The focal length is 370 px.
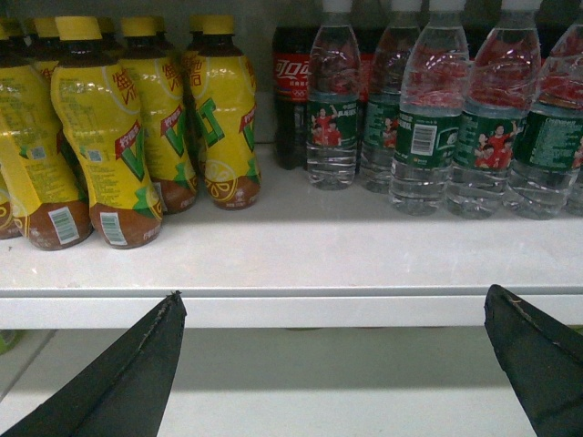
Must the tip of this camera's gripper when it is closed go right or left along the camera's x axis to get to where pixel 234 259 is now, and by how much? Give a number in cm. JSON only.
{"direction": "left", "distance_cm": 7.0}

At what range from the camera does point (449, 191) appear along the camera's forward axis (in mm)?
416

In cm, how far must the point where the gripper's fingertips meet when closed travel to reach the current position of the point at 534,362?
4.9

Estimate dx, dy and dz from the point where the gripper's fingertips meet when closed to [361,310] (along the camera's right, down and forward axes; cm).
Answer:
(4.5, 5.0, 21.5)

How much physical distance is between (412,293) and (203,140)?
0.273m

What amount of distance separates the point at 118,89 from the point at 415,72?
270 millimetres

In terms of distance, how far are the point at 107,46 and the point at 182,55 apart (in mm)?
85

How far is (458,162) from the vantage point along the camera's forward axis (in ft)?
1.293

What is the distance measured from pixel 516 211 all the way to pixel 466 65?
179 mm

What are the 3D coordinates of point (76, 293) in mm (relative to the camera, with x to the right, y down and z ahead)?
(-193, 58, 316)

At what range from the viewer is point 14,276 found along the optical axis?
0.329m

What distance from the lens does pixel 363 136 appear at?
18.31 inches

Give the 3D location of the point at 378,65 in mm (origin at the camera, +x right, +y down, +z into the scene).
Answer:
(90, -183, 411)

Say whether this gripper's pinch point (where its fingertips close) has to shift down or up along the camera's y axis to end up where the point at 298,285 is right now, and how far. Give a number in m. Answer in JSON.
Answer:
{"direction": "down", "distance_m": 0.029}

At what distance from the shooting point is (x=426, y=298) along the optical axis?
1.023 ft

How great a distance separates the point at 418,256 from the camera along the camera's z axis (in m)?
0.356

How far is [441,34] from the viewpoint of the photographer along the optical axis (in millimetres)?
342

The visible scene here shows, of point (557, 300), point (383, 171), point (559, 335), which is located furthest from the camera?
point (383, 171)

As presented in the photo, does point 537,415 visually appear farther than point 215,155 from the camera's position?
No

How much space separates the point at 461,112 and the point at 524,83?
0.190ft

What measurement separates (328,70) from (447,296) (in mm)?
271

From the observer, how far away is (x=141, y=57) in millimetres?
345

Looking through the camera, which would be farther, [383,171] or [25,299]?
[383,171]

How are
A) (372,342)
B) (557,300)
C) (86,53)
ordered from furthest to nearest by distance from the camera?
(372,342)
(557,300)
(86,53)

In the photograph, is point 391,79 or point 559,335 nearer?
point 559,335

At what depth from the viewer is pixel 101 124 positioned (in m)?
0.297

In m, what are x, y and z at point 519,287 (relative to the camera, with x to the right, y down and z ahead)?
(0.193, 0.053, 0.317)
